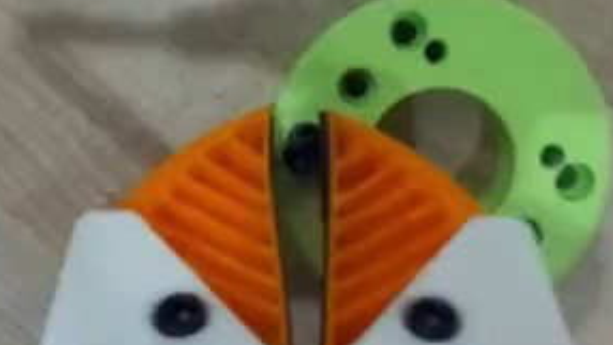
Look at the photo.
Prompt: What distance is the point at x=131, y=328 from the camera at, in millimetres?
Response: Close to 133 millimetres.

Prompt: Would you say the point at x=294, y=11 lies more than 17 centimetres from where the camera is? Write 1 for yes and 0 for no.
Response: 1

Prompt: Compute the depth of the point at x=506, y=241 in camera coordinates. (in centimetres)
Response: 16.3 centimetres or so.

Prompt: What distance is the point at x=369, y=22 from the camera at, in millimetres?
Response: Depth: 198 millimetres.

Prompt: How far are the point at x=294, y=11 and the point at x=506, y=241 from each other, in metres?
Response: Roughly 0.092 metres in a straight line.

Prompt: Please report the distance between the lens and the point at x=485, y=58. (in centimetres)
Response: Roughly 19.9 centimetres.

